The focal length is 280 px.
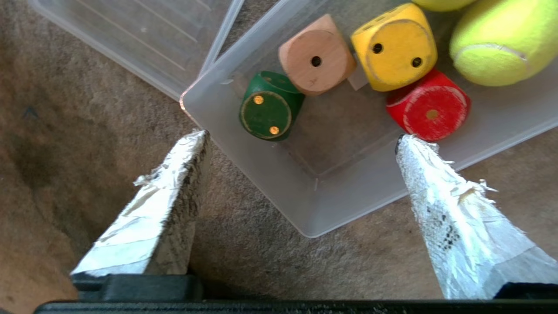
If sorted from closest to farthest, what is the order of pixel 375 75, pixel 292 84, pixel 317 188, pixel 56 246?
pixel 375 75 < pixel 292 84 < pixel 317 188 < pixel 56 246

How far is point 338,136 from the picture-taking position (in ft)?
0.983

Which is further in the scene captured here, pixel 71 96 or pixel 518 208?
pixel 71 96

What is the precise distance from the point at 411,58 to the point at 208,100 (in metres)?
0.171

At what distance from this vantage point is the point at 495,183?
0.294m

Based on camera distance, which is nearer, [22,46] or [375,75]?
[375,75]

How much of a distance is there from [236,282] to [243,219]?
0.445 feet

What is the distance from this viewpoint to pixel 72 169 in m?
0.400

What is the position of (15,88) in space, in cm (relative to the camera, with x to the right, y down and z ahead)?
(-33.5, -8.9, 35.3)

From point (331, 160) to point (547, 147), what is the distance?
8.21 inches

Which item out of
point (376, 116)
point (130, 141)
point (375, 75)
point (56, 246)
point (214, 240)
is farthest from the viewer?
point (56, 246)

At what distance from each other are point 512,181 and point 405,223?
0.117 metres

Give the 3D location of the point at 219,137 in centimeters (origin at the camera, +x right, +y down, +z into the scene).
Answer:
(-5.2, -1.9, 24.5)

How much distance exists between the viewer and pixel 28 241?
50.5 cm

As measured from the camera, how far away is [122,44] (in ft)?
0.967

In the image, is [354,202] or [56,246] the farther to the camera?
[56,246]

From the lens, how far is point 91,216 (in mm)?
441

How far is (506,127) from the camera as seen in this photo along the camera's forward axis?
0.206 metres

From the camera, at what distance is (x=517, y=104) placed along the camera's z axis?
0.697 ft

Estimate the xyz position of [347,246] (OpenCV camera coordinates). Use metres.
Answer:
(0.091, 0.116, 0.370)

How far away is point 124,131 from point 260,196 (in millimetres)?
190

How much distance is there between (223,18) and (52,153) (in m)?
0.323

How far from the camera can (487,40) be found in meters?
0.188
